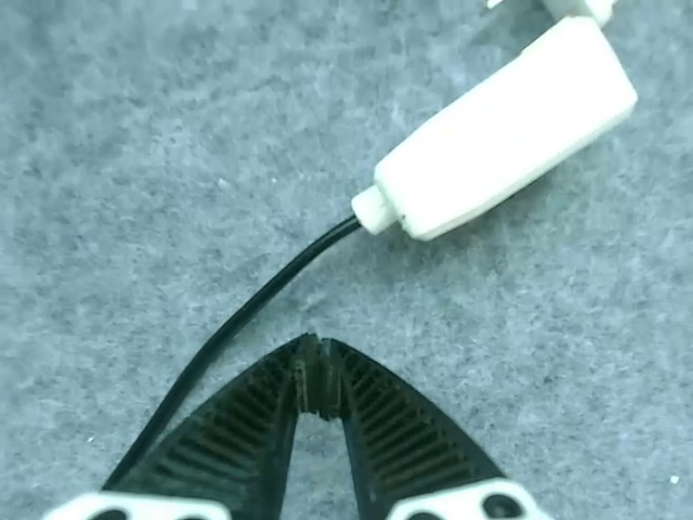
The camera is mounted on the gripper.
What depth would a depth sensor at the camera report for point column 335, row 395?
111 millimeters

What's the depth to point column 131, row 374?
134 millimeters

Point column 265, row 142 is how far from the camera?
121 millimeters

